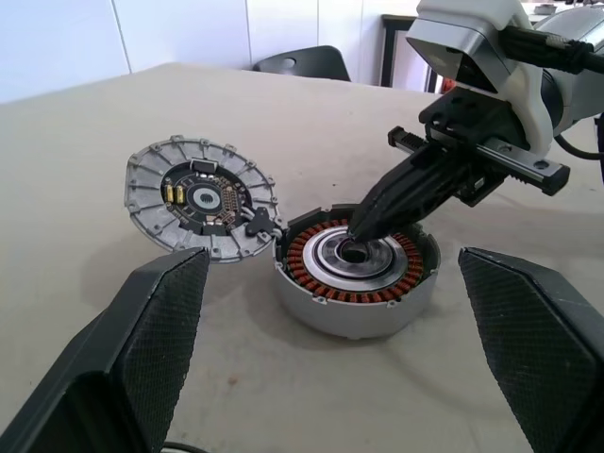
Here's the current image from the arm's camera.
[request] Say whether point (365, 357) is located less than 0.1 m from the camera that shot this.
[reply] no
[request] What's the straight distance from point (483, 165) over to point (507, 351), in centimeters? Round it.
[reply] Best guess: 14 cm.
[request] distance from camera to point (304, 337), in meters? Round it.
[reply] Roughly 0.19 m from the viewpoint.
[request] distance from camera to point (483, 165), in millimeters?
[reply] Roughly 200 mm.
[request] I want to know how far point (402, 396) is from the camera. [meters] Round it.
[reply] It's 0.17 m away.
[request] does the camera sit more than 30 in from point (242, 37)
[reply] yes
